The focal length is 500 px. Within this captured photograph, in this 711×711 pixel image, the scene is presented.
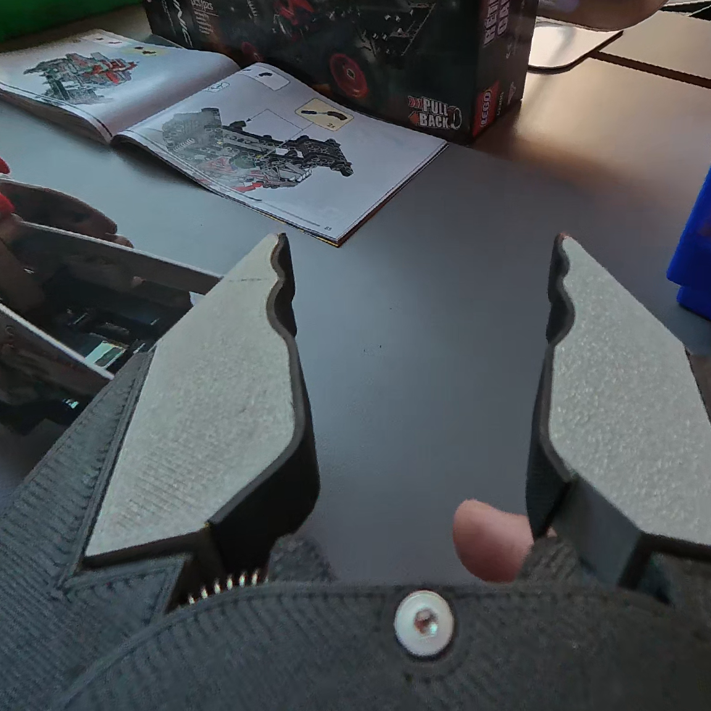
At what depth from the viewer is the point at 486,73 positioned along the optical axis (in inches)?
11.23

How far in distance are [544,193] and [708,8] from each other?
7.807 ft

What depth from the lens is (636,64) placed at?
38.3 cm

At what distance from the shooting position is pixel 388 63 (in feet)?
1.009

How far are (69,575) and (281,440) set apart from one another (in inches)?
1.08

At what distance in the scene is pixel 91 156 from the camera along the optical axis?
336 millimetres

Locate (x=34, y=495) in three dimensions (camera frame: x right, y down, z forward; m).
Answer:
(-0.041, 0.017, 0.076)

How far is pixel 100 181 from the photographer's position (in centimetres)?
31.7

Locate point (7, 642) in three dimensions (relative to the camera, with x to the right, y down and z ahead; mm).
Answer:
(-35, 28, 62)

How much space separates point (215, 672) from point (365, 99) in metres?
0.361

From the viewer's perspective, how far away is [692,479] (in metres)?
0.066

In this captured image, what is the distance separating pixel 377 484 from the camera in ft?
0.618

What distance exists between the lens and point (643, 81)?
0.362 m

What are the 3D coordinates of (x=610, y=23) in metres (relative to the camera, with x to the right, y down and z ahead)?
(0.182, -0.238, 0.302)

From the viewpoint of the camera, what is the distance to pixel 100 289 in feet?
0.553

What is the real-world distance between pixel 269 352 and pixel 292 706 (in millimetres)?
54
